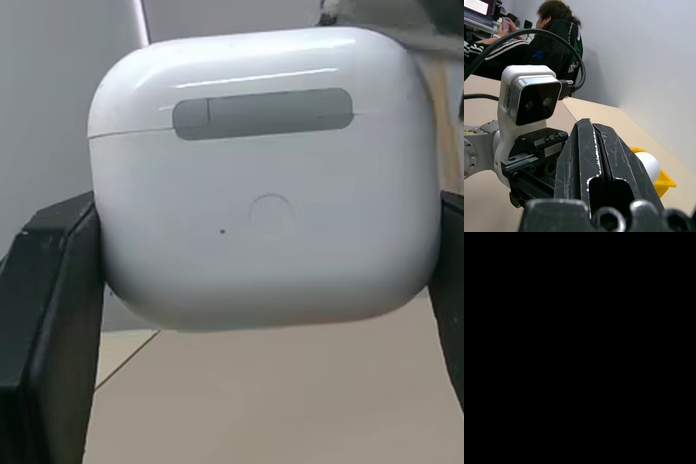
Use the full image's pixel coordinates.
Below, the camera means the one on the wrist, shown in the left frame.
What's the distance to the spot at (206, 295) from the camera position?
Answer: 8.8 cm
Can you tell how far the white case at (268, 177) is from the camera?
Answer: 8.6 cm
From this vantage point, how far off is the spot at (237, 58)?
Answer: 8.4 cm
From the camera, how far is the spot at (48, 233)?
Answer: 8.1 cm
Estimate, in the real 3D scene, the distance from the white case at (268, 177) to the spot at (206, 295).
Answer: 1.8 cm
